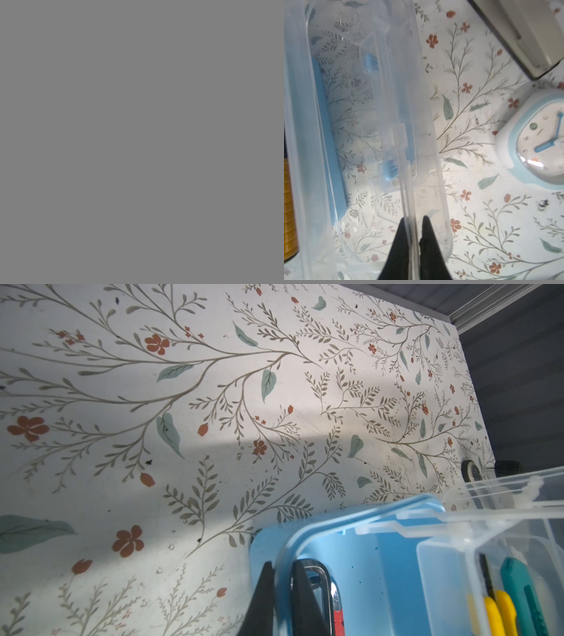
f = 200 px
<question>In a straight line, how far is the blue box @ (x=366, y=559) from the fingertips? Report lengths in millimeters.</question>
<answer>138 millimeters</answer>
